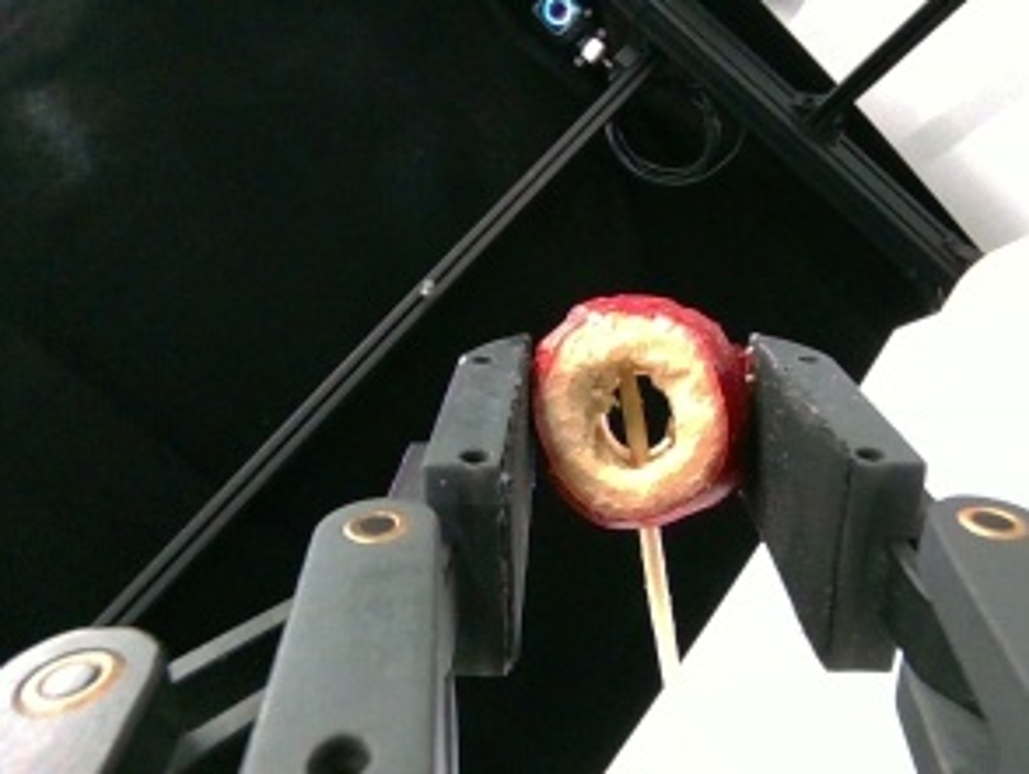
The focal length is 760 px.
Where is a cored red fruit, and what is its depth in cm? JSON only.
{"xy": [635, 334], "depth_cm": 9.5}
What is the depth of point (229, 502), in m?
1.124
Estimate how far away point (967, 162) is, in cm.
159.7
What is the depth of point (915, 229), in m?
1.431
